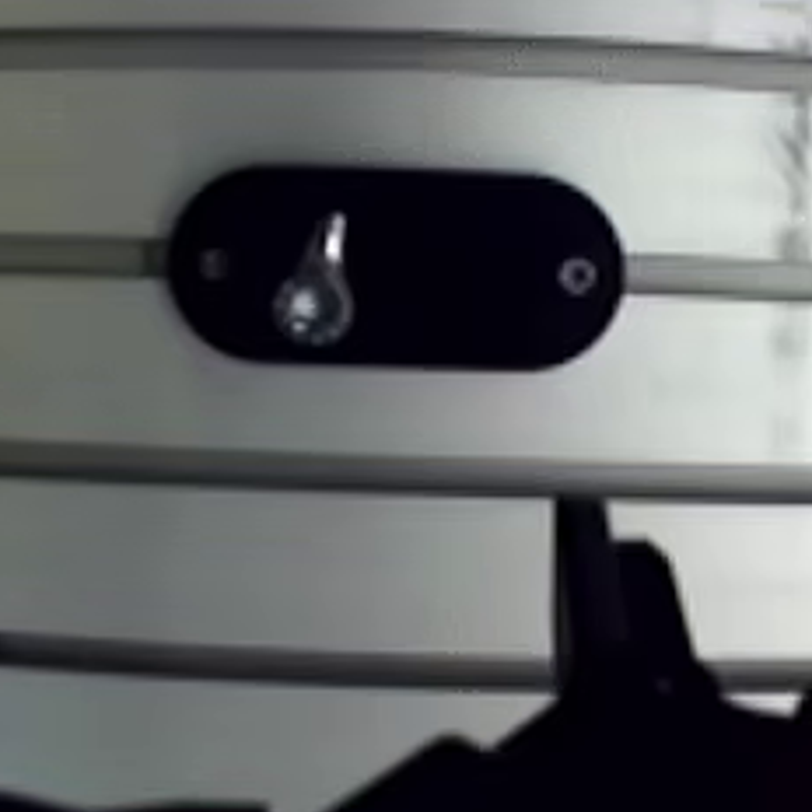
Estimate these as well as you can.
narrower than 3 cm, the black oval holder? Return a boolean.
=> false
Report the longest visible dimension of the black oval holder. Measure in centimetres. Round it.
=> approx. 10 cm
What's the distance to the black oval holder from the camera position? Measure in centimetres. Round it.
=> approx. 30 cm
